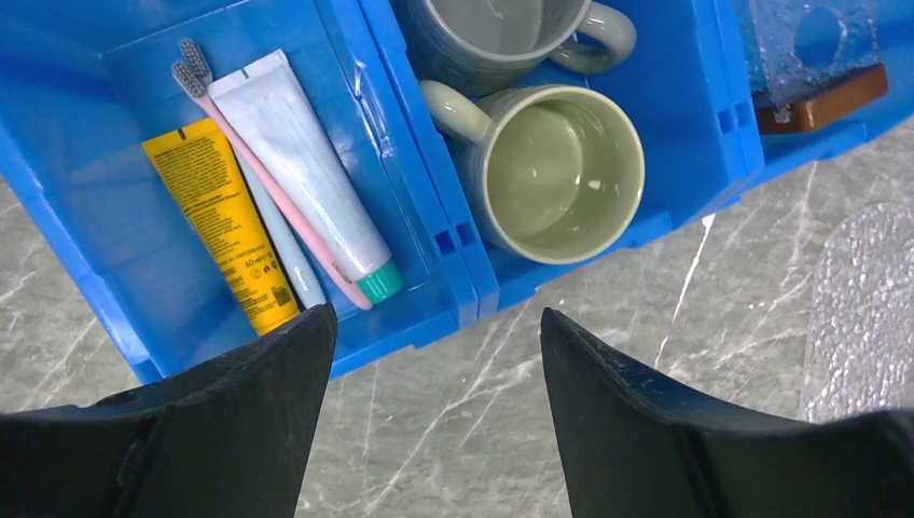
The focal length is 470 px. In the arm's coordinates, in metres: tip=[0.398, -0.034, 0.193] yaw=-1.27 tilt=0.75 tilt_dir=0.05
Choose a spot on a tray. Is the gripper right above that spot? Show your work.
Tray: pixel (826, 97)
Going straight down, the gripper lands at: (392, 250)
Gap right in the picture ≈ 0.249 m
Gap up in the picture ≈ 0.096 m
Picture right, in the arm's axes = (cos(yaw), sin(yaw)) = (cos(-1.27), sin(-1.27)) = (0.296, -0.955)
Picture up, in the arm's axes = (-sin(yaw), cos(yaw)) = (0.955, 0.296)
Move = gap right × picture right + gap up × picture up = 0.249 × (0.296, -0.955) + 0.096 × (0.955, 0.296) = (0.165, -0.209) m
Goal = tip + move = (0.398, -0.034) + (0.165, -0.209) = (0.563, -0.243) m
Length of the move = √(0.165² + (-0.209)²) = 0.266 m
Lined up (within 0.02 m)? 0.266 ≥ 0.02, so no
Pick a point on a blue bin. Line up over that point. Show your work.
Blue bin: pixel (399, 324)
Going straight down, the gripper lands at: (392, 250)
Gap right in the picture ≈ 0.002 m
Gap up in the picture ≈ -0.044 m
Picture right, in the arm's axes = (cos(yaw), sin(yaw)) = (cos(-1.27), sin(-1.27)) = (0.296, -0.955)
Picture up, in the arm's axes = (-sin(yaw), cos(yaw)) = (0.955, 0.296)
Move = gap right × picture right + gap up × picture up = 0.002 × (0.296, -0.955) + (-0.044) × (0.955, 0.296) = (-0.041, -0.015) m
Goal = tip + move = (0.398, -0.034) + (-0.041, -0.015) = (0.357, -0.049) m
Length of the move = √((-0.041)² + (-0.015)²) = 0.044 m
Lined up to begin with (within 0.02 m)? 0.044 ≥ 0.02, so no
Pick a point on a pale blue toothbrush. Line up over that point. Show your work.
Pale blue toothbrush: pixel (286, 247)
Going straight down, the gripper lands at: (392, 250)
Gap right in the picture ≈ -0.067 m
Gap up in the picture ≈ 0.001 m
Picture right, in the arm's axes = (cos(yaw), sin(yaw)) = (cos(-1.27), sin(-1.27)) = (0.296, -0.955)
Picture up, in the arm's axes = (-sin(yaw), cos(yaw)) = (0.955, 0.296)
Move = gap right × picture right + gap up × picture up = -0.067 × (0.296, -0.955) + 0.001 × (0.955, 0.296) = (-0.019, 0.064) m
Goal = tip + move = (0.398, -0.034) + (-0.019, 0.064) = (0.379, 0.030) m
Length of the move = √((-0.019)² + 0.064²) = 0.067 m
Lined up to begin with (within 0.02 m)? 0.067 ≥ 0.02, so no
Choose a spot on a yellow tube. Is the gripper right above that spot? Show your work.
Yellow tube: pixel (221, 215)
Going straight down, the gripper lands at: (392, 250)
Gap right in the picture ≈ -0.101 m
Gap up in the picture ≈ 0.023 m
Picture right, in the arm's axes = (cos(yaw), sin(yaw)) = (cos(-1.27), sin(-1.27)) = (0.296, -0.955)
Picture up, in the arm's axes = (-sin(yaw), cos(yaw)) = (0.955, 0.296)
Move = gap right × picture right + gap up × picture up = -0.101 × (0.296, -0.955) + 0.023 × (0.955, 0.296) = (-0.008, 0.103) m
Goal = tip + move = (0.398, -0.034) + (-0.008, 0.103) = (0.390, 0.069) m
Length of the move = √((-0.008)² + 0.103²) = 0.103 m
Lined up (within 0.02 m)? 0.103 ≥ 0.02, so no
